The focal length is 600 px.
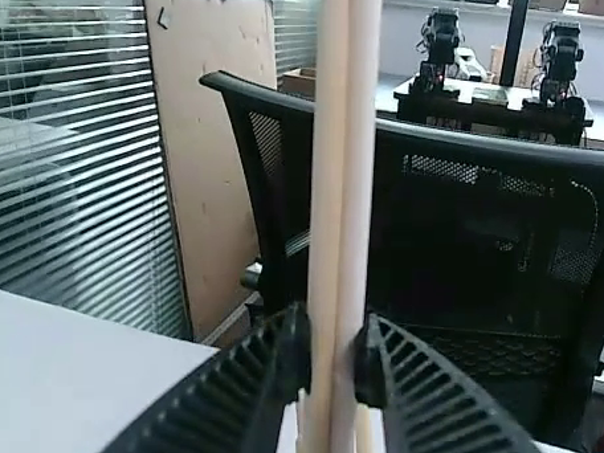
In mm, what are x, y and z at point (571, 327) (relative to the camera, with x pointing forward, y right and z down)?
(654, 306, 115)

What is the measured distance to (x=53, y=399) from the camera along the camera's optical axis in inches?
17.04

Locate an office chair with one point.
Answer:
(521, 243)

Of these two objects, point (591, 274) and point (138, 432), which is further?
point (591, 274)

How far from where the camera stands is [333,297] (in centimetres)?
13.1

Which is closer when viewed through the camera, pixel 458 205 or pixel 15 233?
pixel 458 205

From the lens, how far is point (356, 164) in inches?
4.98

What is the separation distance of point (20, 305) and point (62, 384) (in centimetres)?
12.0

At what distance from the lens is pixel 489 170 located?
600 millimetres

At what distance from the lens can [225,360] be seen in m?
0.113

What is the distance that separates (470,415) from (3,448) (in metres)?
0.382

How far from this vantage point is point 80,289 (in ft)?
3.574

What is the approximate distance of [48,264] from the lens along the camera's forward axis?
102.1cm

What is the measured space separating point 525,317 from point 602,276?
0.097 metres

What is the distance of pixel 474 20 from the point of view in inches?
78.81

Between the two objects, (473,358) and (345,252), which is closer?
(345,252)

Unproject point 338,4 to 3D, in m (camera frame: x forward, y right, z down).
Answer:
(0.120, 0.007, -0.044)

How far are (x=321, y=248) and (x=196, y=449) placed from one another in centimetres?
5.2
